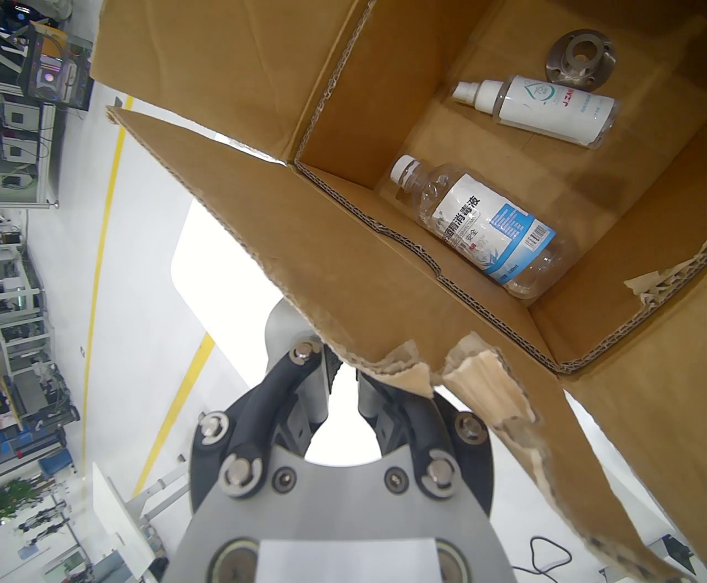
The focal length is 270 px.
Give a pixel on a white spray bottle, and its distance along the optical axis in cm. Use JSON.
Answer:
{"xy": [541, 108], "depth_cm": 21.2}

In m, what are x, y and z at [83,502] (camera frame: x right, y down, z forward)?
(-4.842, 3.861, 4.337)

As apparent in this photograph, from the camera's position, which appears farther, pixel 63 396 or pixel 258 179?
pixel 63 396

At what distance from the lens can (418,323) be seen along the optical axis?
4.44 inches

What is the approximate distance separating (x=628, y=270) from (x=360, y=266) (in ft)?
0.57

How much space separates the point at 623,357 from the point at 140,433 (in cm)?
327.0

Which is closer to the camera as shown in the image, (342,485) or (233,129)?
(342,485)

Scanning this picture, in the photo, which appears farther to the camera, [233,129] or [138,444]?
[138,444]

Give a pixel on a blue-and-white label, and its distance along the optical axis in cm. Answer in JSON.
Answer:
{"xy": [481, 226], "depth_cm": 22.4}

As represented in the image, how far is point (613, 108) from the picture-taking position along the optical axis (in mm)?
188

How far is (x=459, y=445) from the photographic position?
0.07m

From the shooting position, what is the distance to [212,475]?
6.4cm

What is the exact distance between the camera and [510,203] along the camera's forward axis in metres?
0.22

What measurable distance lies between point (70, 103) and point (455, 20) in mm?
2851

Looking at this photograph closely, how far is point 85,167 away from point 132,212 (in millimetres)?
829

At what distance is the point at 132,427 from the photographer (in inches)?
94.64

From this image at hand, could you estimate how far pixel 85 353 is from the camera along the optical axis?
8.856 feet

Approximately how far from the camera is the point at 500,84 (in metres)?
0.23

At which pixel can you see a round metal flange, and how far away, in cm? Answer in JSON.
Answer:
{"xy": [580, 58], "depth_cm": 20.4}

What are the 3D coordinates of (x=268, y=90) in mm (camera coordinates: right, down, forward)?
(-50, -134, 167)
